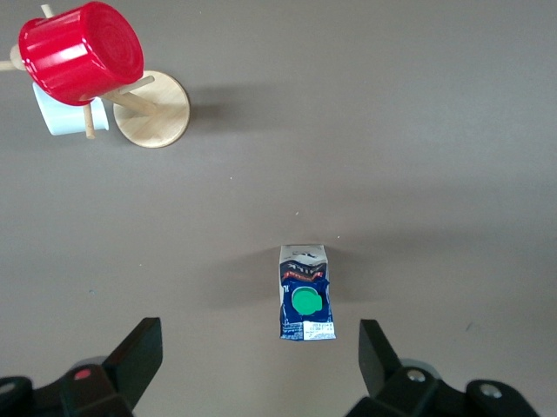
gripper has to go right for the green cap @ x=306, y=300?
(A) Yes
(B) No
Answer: A
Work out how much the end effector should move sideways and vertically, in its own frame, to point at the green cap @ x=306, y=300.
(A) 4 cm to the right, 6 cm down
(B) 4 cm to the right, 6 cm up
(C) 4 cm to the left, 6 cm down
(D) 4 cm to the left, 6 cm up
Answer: A
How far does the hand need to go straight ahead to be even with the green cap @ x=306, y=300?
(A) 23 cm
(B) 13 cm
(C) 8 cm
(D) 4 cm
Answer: A
